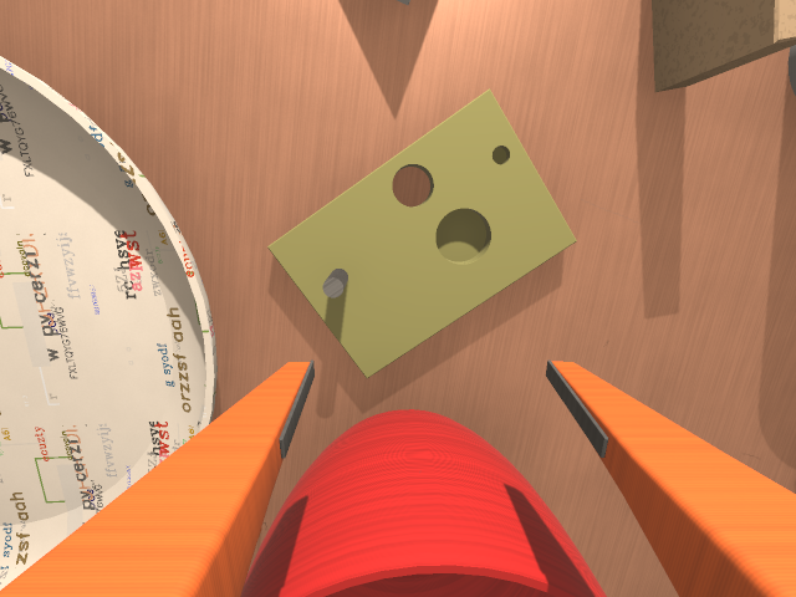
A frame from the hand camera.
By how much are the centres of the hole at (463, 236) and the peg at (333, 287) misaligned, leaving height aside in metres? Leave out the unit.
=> 0.06
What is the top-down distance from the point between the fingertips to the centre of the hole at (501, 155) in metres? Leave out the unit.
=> 0.08
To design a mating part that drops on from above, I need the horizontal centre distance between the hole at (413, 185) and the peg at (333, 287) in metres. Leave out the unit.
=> 0.05
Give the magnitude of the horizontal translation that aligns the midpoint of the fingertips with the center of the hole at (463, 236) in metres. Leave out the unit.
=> 0.04
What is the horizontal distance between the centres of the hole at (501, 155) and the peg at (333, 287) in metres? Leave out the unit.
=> 0.09
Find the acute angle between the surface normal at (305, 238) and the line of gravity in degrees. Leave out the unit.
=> 0
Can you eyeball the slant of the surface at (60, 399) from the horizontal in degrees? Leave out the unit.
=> 0
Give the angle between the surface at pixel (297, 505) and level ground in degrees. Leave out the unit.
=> 85
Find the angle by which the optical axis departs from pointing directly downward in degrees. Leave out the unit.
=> 13
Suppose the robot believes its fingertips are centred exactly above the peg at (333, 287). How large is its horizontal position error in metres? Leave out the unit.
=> 0.04
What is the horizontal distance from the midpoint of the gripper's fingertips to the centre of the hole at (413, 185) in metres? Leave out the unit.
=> 0.05
